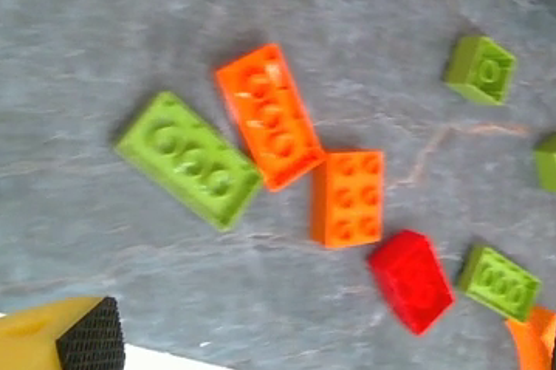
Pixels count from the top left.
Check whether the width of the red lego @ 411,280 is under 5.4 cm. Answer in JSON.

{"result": true}

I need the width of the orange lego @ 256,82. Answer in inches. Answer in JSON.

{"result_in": 1.3}

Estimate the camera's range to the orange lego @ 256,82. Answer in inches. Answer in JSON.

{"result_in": 11.4}

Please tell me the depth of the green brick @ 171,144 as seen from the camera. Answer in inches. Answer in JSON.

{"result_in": 10.5}

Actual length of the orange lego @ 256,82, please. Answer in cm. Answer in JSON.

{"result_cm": 6.4}

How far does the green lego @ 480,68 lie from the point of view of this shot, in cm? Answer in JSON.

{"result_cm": 35.6}

